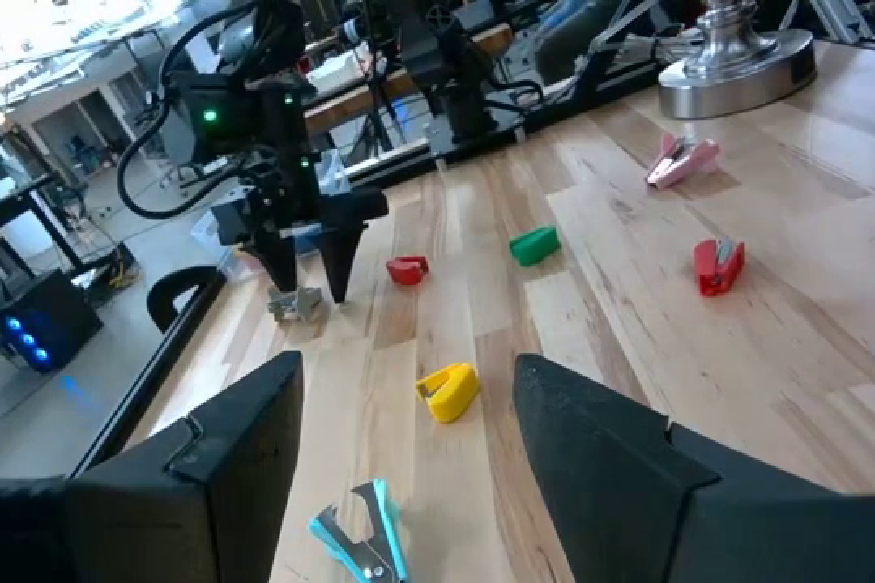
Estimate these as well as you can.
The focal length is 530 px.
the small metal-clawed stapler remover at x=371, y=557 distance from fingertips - 18.0 centimeters
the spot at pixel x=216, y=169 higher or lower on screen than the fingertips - higher
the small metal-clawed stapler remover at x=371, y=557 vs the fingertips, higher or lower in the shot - lower
